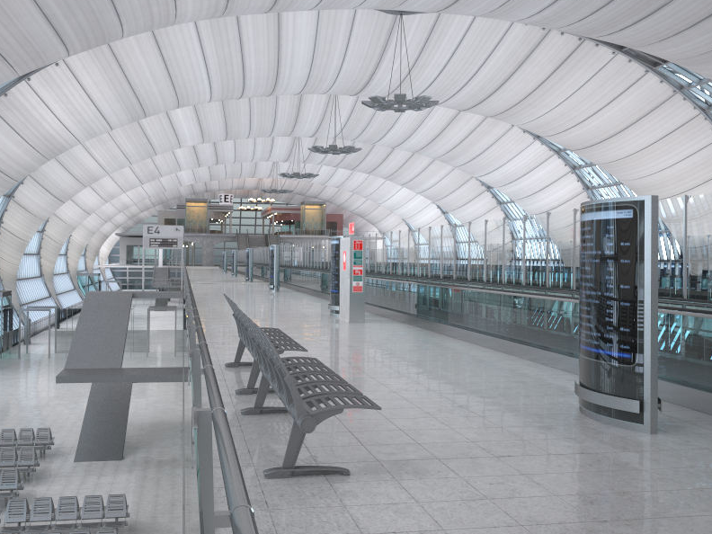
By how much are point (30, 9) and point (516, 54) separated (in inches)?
1103

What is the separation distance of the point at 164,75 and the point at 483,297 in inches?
1350

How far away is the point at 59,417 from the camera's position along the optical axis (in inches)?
1224

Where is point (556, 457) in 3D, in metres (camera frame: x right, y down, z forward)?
(1.39, 1.31, 5.58)

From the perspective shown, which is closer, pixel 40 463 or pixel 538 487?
pixel 538 487

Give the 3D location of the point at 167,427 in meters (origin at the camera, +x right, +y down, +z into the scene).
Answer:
(-6.99, 5.95, 29.59)

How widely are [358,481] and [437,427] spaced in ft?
5.66

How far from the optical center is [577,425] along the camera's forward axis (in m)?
6.65

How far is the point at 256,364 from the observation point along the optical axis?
793cm

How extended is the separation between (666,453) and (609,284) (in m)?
1.50

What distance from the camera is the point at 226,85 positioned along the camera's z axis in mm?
45863

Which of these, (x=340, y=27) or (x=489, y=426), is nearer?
(x=489, y=426)

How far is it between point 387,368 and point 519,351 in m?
2.29

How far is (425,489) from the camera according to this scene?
4.74 meters

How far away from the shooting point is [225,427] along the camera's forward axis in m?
2.16

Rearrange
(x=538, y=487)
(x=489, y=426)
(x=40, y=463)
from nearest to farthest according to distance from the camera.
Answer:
(x=538, y=487) → (x=489, y=426) → (x=40, y=463)

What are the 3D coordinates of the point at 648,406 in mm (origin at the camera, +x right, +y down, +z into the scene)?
(2302, 1098, 6371)

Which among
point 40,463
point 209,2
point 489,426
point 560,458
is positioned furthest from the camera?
point 209,2

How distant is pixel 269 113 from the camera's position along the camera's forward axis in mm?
62227

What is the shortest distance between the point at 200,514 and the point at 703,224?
32.9 feet

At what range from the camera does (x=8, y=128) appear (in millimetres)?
41018

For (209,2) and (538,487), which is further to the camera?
(209,2)

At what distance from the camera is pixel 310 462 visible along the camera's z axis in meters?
5.32
